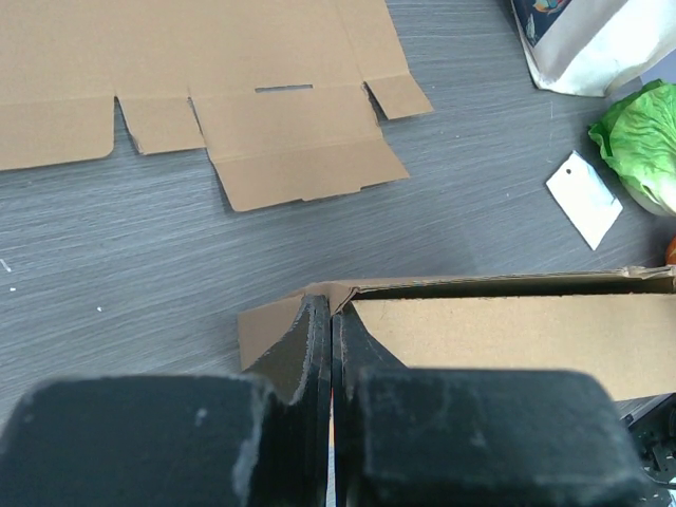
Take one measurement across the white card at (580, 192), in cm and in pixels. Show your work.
Actual size ≈ 10.6 cm
Opposite edges: (560, 166), (608, 228)
Size in pixels = sqrt((608 - 560)^2 + (228 - 166)^2) = 78 px
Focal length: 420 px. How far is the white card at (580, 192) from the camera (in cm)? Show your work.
Depth = focal length * actual size / size in pixels = 420 * 10.6 / 78 = 57.1 cm
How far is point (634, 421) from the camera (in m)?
0.485
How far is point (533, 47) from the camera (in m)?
0.543
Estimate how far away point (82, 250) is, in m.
0.306
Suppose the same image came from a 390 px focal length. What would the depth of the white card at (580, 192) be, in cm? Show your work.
Depth = focal length * actual size / size in pixels = 390 * 10.6 / 78 = 53.0 cm
